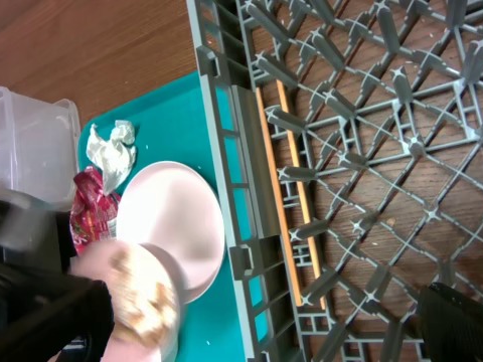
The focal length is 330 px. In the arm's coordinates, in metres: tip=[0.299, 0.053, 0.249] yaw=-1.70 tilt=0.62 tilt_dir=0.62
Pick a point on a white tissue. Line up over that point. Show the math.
White tissue: at (113, 156)
Going straight down, the gripper lands at: (376, 220)
Offset right in the image ≈ -0.357 m
Offset up in the image ≈ 0.071 m
Image right, in the arm's axes = (cos(yaw), sin(yaw)) = (cos(-1.70), sin(-1.70)) = (-0.129, -0.992)
Image up, in the arm's axes = (-sin(yaw), cos(yaw)) = (0.992, -0.129)
Move = offset right * image right + offset up * image up = -0.357 * (-0.129, -0.992) + 0.071 * (0.992, -0.129) = (0.116, 0.345) m
New position = tip + move = (0.299, 0.053) + (0.116, 0.345) = (0.415, 0.398) m
Length of the move = sqrt(0.116^2 + 0.345^2) = 0.364 m
Lined up to begin with (within 0.02 m)? 0.364 >= 0.02, so no
